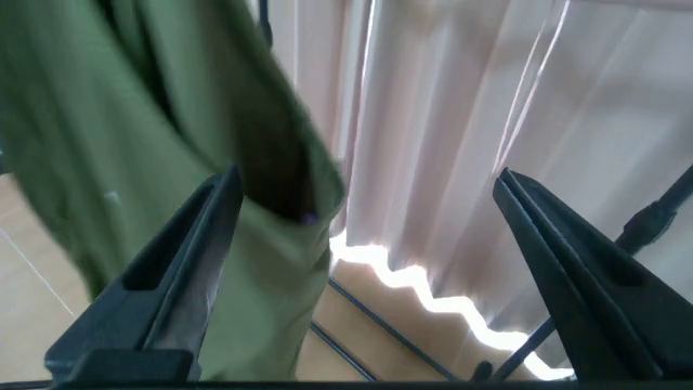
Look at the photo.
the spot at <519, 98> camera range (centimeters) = 67.5
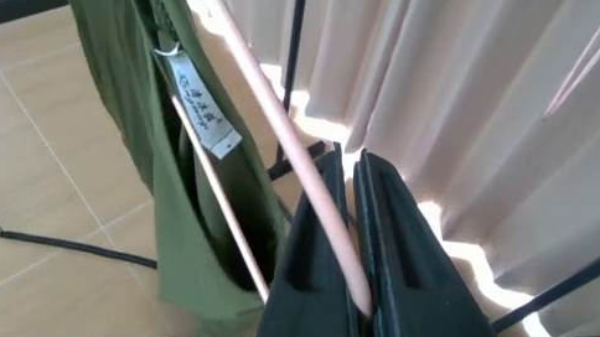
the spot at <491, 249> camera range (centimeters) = 109.6
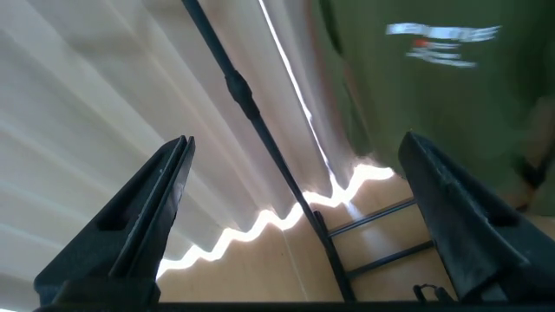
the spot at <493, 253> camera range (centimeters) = 9.2
